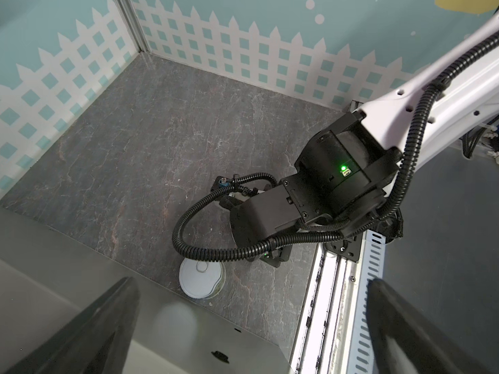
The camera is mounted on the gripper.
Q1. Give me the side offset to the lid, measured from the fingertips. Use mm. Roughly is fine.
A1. 86 mm to the left.

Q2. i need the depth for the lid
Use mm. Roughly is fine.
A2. About 399 mm.

